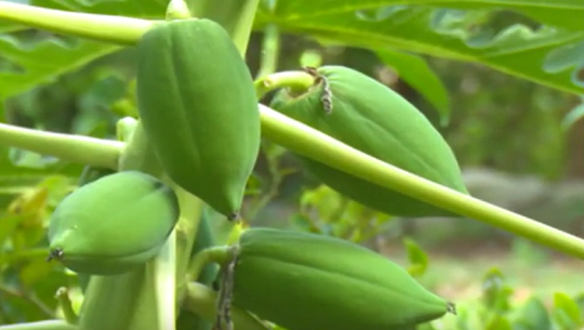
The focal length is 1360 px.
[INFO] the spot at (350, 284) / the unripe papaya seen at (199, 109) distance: 0.193 meters
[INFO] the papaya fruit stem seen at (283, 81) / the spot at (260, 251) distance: 0.154 meters
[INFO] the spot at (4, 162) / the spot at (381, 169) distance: 0.554 meters
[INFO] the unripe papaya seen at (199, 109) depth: 1.015 meters
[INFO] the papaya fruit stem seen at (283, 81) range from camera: 1.166 meters
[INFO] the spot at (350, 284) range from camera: 1.087 meters
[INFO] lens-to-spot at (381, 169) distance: 1.093 meters
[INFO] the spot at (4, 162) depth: 1.490 meters
